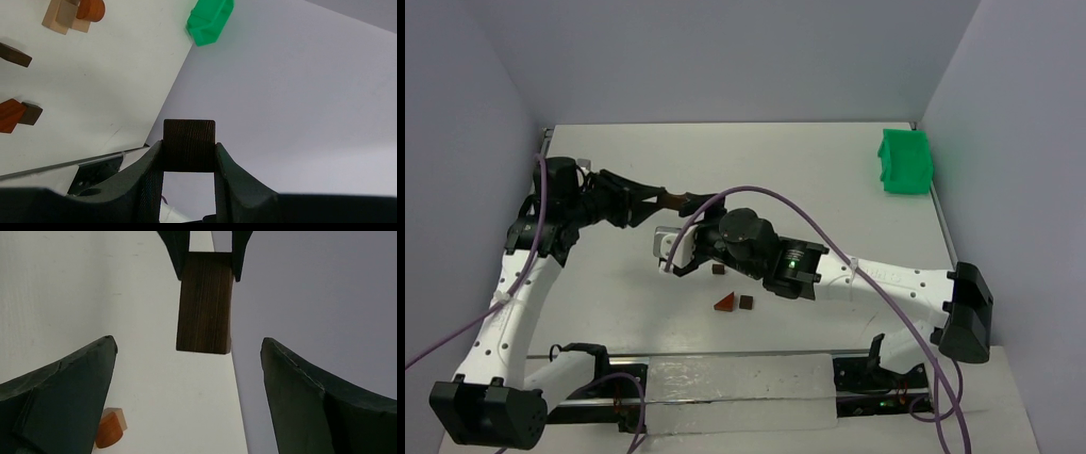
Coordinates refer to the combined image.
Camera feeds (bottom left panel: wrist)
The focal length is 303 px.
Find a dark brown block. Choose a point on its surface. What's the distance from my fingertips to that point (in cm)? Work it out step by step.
Where the fingertips would meet: pixel (187, 343), depth ≈ 14.9 cm
Dark brown block: pixel (206, 308), depth ≈ 17.7 cm
Forward = object depth - fingertip depth = 17.7 - 14.9 = 2.8 cm
Right of the fingertips ≈ 1.0 cm
Down from the fingertips ≈ -1.7 cm
Straight-line distance = √(forward² + right² + down²) = √(2.8² + 1.0² + (-1.7)²) = 3.4 cm
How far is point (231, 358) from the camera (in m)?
0.73
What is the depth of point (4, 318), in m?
0.35
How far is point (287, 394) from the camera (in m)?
0.10
